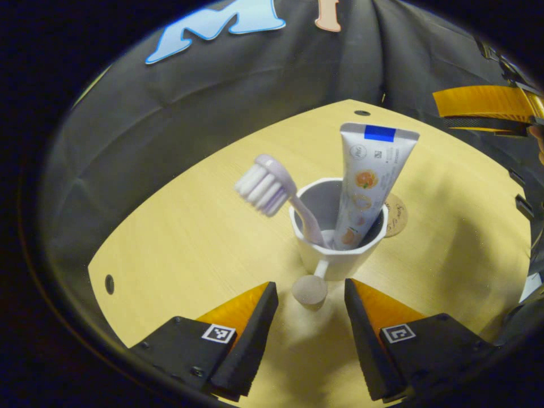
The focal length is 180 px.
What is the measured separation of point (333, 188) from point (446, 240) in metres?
0.228

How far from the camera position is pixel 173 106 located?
31.0cm

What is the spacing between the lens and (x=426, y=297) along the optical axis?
5.53 inches

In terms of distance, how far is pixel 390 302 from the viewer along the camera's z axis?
0.081 meters

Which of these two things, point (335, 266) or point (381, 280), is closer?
point (335, 266)

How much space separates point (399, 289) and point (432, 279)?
0.196ft

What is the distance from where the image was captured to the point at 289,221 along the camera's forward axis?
0.861ft

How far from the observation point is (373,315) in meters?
0.071

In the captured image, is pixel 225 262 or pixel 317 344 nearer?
pixel 317 344

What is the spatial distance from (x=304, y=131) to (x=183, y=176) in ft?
1.050

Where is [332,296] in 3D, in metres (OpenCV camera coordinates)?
(0.068, 0.126, 0.182)

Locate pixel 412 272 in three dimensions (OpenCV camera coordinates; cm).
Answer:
(18.1, 10.6, 17.0)

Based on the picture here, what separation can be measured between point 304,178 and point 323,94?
44.0 cm

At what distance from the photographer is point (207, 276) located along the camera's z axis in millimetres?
225

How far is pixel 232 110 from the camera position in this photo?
0.402m

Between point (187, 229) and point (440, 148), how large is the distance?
640mm

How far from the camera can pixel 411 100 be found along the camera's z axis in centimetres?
58.3

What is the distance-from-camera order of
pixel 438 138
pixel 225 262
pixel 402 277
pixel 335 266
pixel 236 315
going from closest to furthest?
pixel 236 315
pixel 335 266
pixel 402 277
pixel 225 262
pixel 438 138

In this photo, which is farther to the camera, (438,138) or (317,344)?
(438,138)

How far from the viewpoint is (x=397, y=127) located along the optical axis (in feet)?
1.311

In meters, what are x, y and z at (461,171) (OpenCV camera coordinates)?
(0.452, -0.099, 0.251)

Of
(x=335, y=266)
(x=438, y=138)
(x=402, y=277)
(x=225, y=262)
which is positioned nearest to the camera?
(x=335, y=266)

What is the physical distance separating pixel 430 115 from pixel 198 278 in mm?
1160
